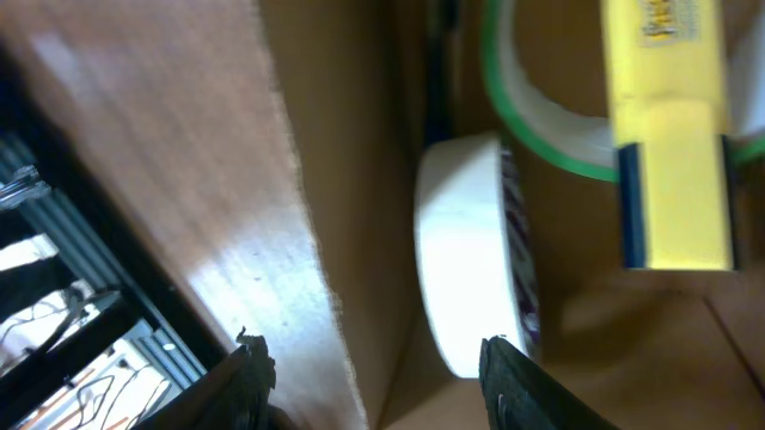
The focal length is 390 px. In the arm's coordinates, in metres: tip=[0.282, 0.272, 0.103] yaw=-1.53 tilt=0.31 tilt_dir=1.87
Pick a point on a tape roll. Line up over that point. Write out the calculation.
Tape roll: at (567, 136)
Where the gripper would land: (447, 180)
Offset right in the picture ≈ 0.042 m
Offset up in the picture ≈ 0.038 m
Picture right, in the arm's axes = (cos(yaw), sin(yaw)) = (cos(-1.53), sin(-1.53)) = (0.041, -0.999)
Picture up, in the arm's axes = (-sin(yaw), cos(yaw)) = (0.999, 0.041)
Move = offset right × picture right + offset up × picture up = 0.042 × (0.041, -0.999) + 0.038 × (0.999, 0.041) = (0.040, -0.040) m
New position = tip + move = (0.282, 0.272) + (0.040, -0.040) = (0.322, 0.232) m
Length of the move = √(0.040² + (-0.040)²) = 0.057 m
Lined up to begin with (within 0.02 m)? 0.057 ≥ 0.02, so no
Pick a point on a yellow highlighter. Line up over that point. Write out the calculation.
Yellow highlighter: at (662, 35)
Where the gripper would land: (447, 180)
Offset right in the picture ≈ 0.058 m
Offset up in the picture ≈ 0.070 m
Picture right, in the arm's axes = (cos(yaw), sin(yaw)) = (cos(-1.53), sin(-1.53)) = (0.041, -0.999)
Picture up, in the arm's axes = (-sin(yaw), cos(yaw)) = (0.999, 0.041)
Move = offset right × picture right + offset up × picture up = 0.058 × (0.041, -0.999) + 0.070 × (0.999, 0.041) = (0.072, -0.055) m
New position = tip + move = (0.282, 0.272) + (0.072, -0.055) = (0.354, 0.217) m
Length of the move = √(0.072² + (-0.055)²) = 0.091 m
Lined up to begin with (within 0.02 m)? 0.091 ≥ 0.02, so no
